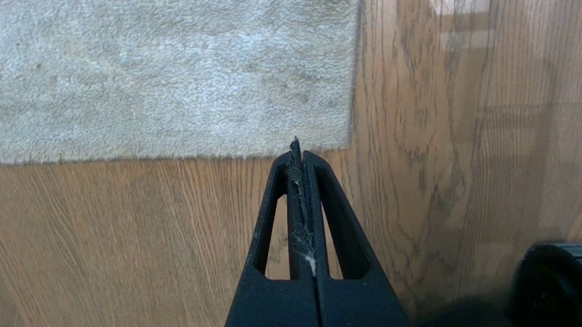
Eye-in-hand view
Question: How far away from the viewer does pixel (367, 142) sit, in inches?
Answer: About 17.6in.

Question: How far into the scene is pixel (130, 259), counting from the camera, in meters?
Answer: About 0.500m.

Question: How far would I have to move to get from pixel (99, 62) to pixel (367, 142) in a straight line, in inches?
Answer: About 12.2in.

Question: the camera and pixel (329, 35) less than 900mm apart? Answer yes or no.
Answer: Yes.

